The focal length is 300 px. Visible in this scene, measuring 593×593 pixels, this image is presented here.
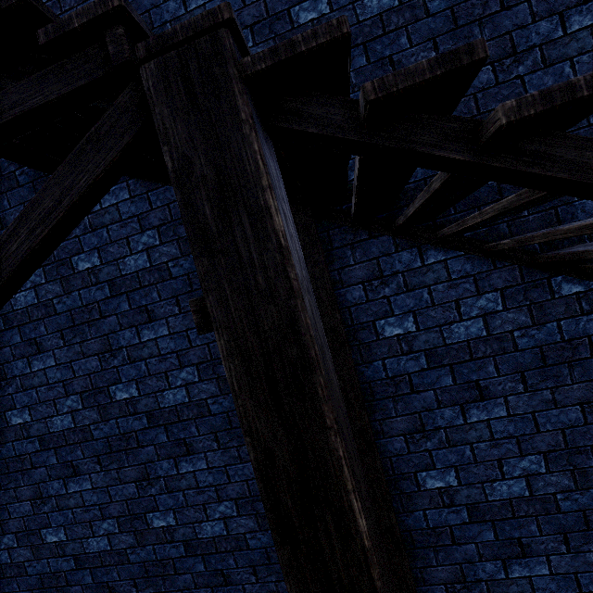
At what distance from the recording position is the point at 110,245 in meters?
3.21

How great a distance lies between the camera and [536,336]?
8.46 ft

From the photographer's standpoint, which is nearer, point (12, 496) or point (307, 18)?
point (307, 18)

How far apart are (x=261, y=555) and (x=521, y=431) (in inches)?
113

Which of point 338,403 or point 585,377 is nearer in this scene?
point 338,403

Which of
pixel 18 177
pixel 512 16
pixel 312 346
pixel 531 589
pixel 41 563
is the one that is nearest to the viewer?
pixel 312 346

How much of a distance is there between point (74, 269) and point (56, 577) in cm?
379

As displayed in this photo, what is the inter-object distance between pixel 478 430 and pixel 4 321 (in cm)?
527

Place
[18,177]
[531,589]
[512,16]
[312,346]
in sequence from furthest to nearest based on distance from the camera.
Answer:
[18,177], [531,589], [512,16], [312,346]

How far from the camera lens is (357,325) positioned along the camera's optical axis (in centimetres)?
283

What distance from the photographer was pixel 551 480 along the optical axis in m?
2.63

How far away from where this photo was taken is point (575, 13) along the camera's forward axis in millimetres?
2379

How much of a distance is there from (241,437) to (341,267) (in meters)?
2.04

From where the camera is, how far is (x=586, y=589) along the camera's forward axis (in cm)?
264

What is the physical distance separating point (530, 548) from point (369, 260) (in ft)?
9.86

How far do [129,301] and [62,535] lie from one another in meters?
3.01

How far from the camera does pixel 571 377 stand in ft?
8.38

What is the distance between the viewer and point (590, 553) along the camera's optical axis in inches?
103

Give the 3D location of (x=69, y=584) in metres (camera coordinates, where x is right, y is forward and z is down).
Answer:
(-2.77, 3.61, 3.50)

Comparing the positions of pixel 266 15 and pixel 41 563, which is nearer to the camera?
pixel 266 15

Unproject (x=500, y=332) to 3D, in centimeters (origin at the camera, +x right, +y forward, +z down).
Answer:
(181, 262, 32)

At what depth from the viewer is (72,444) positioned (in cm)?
346

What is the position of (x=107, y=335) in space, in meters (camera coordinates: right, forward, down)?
(-2.10, 3.29, 0.44)
